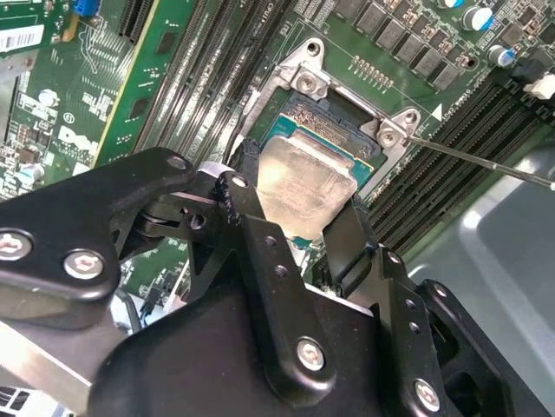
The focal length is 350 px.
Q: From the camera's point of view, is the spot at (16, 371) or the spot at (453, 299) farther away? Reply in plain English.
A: My answer is the spot at (453, 299).
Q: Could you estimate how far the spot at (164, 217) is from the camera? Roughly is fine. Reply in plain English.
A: Estimated at 0.10 m.
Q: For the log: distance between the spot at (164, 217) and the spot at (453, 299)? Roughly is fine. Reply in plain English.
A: They're about 0.09 m apart.
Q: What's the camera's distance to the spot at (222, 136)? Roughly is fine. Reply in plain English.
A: Looks like 0.17 m.
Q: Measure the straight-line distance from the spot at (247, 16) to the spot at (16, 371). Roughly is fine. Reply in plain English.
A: That's roughly 0.14 m.
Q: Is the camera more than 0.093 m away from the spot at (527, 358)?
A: Yes.
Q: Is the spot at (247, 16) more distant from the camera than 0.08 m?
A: Yes.
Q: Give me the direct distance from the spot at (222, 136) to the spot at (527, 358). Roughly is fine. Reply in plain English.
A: Just about 0.16 m.
